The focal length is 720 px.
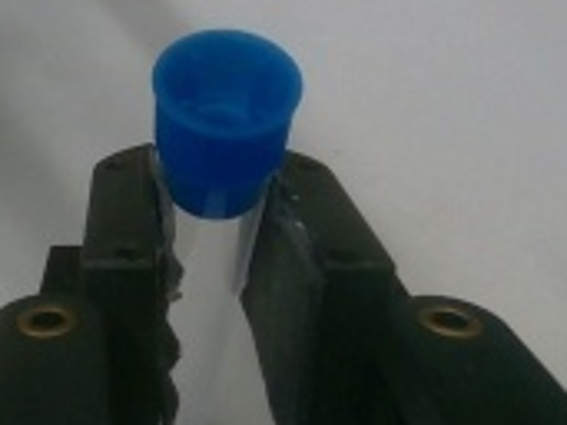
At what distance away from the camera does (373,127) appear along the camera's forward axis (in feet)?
0.849

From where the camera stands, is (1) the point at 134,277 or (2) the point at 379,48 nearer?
(1) the point at 134,277

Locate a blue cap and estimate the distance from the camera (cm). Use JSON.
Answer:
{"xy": [227, 114], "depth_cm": 7.1}

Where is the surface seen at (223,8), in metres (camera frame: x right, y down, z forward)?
(-0.024, -0.081, 0.282)

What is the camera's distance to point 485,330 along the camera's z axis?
74mm

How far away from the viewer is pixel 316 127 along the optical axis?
256mm

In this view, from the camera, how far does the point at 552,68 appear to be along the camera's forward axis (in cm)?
28.5

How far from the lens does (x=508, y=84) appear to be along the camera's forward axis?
0.910 ft

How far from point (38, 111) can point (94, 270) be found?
0.619 feet

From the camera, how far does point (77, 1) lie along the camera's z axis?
0.276 metres

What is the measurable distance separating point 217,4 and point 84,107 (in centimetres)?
7.2

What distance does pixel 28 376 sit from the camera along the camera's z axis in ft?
0.197

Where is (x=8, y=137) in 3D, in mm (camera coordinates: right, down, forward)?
(-95, -26, 236)

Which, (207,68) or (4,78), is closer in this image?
(207,68)

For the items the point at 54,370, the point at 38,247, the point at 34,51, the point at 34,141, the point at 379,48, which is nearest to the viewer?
the point at 54,370

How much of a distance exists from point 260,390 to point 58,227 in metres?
0.079

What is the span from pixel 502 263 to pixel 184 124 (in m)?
0.187

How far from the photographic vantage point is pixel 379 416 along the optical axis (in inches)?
3.16
